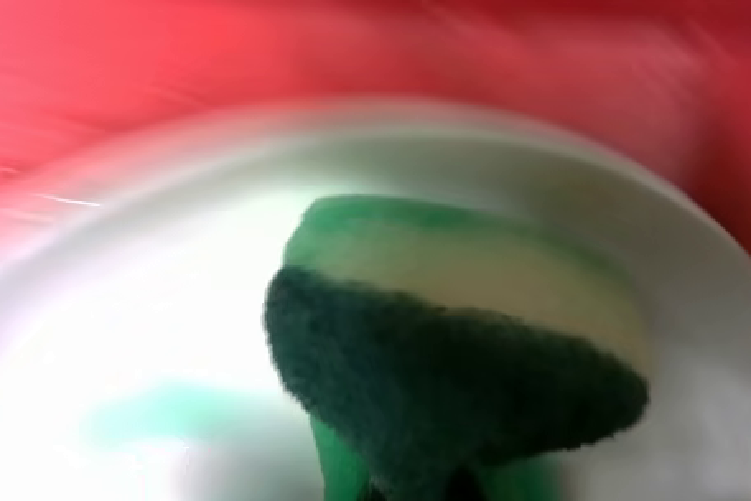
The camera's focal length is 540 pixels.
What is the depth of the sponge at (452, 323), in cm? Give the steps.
Actual size ~ 6.4 cm
Edges: (290, 393), (600, 260)
Apparent size = sqrt((600 - 290)**2 + (393 - 260)**2) = 337 px
Depth = focal length * actual size / apparent size = 540 * 6.4 / 337 = 10.3 cm
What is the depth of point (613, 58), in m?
0.096
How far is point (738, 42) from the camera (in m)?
0.100
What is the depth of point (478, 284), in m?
0.095
